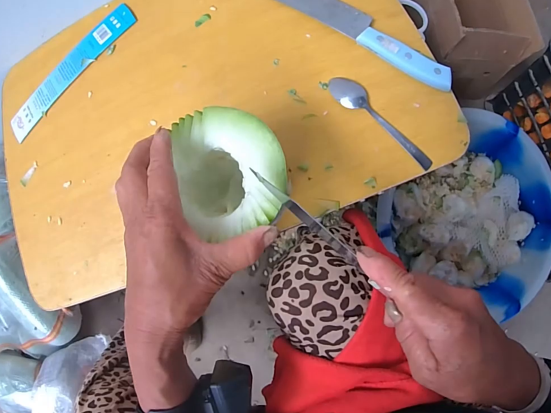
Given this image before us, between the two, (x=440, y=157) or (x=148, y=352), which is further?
(x=440, y=157)

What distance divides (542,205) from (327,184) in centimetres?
47.6

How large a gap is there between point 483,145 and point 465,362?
543 mm

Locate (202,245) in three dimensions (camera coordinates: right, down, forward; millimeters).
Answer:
(-48, 26, 227)

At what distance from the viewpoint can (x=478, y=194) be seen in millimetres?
568

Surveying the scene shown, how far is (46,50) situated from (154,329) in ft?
1.536

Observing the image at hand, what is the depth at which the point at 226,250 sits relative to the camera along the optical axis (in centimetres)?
23.2

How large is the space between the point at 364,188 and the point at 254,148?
14.5cm

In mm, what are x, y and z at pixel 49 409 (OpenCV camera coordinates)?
(-425, 387, 466)

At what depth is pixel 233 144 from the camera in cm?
26.7

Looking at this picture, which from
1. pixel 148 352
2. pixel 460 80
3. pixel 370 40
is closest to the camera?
pixel 148 352

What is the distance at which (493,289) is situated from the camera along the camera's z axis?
1.792 ft

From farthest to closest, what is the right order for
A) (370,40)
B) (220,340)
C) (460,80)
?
(220,340) → (460,80) → (370,40)

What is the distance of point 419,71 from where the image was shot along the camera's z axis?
0.336 metres

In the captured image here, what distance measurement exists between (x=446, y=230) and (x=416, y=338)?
40.5 centimetres

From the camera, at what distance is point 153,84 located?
39.0 cm

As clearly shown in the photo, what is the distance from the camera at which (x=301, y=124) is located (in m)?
0.367

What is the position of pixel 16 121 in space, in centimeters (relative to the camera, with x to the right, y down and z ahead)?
(-39.0, -12.4, 40.4)

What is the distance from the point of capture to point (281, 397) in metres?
0.313

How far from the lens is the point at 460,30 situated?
399 mm

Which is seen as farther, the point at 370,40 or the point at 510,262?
the point at 510,262

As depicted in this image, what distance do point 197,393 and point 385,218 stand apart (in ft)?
1.241
